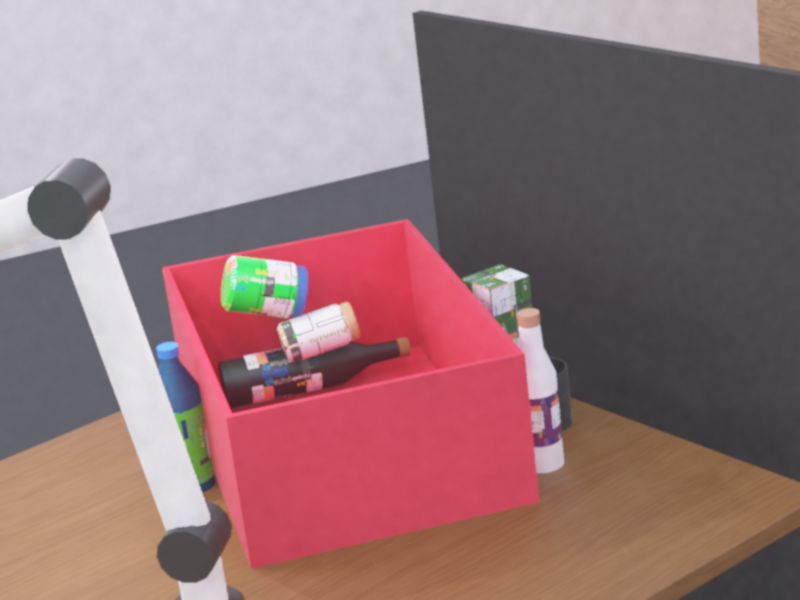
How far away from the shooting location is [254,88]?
6.00 m

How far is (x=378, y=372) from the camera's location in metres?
2.94

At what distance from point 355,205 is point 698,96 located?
130.60 inches

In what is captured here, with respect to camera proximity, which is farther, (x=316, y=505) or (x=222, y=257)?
(x=222, y=257)

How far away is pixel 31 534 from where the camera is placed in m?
2.57

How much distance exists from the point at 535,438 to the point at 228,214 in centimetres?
357.6

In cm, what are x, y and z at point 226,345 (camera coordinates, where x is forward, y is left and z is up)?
(293.7, 27.7, -7.3)

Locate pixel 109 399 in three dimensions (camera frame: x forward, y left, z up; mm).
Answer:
(4735, 749, -256)

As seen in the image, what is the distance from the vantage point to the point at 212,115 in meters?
5.97

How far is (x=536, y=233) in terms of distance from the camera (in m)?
3.07

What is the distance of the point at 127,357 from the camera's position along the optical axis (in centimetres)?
213.3

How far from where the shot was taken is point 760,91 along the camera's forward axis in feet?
8.48

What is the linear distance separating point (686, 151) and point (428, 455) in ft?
2.15

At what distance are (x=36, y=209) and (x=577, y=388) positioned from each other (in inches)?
51.10

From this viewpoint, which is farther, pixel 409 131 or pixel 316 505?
pixel 409 131

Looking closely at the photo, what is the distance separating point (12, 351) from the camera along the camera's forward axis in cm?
511.9
